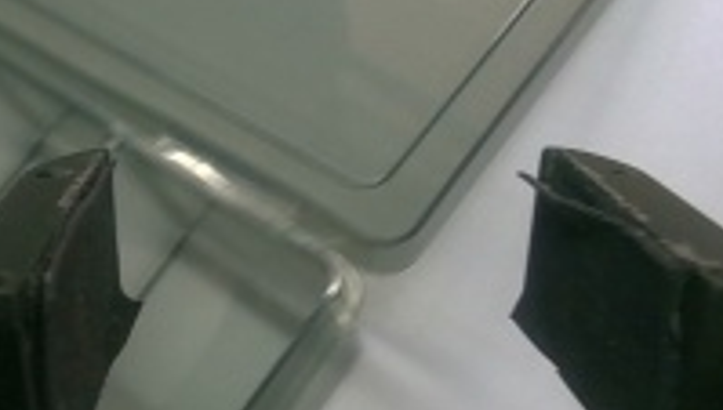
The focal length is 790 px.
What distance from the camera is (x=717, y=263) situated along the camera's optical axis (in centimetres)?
7.8

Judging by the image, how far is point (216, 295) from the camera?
6.57 inches

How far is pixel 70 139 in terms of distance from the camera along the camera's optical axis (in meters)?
0.184

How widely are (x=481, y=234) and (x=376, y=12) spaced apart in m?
0.060

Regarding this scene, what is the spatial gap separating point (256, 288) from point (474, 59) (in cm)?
7.0

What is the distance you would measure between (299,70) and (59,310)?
0.389 ft

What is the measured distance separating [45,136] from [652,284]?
14.9cm

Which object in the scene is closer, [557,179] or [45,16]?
[557,179]

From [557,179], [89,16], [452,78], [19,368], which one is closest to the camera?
[19,368]

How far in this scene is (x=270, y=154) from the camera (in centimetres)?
17.7

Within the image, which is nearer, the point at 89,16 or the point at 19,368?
the point at 19,368

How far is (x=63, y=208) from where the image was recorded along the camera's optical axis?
85 millimetres

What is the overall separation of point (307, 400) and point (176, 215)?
0.166 feet

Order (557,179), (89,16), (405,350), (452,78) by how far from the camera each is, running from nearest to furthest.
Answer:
(557,179), (405,350), (452,78), (89,16)

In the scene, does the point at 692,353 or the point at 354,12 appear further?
the point at 354,12

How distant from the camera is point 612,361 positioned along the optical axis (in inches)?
3.45

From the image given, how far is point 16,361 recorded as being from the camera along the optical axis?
0.224ft

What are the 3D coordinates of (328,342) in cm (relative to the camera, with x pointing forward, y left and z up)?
(15.9, 0.7, -2.8)

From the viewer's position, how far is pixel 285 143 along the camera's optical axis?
0.178 meters

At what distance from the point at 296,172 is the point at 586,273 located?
93 millimetres

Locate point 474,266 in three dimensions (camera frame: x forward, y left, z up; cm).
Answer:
(16.3, -2.2, -1.3)

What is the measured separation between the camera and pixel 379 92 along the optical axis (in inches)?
7.09

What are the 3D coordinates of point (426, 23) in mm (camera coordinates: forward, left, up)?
(186, -14, 42)
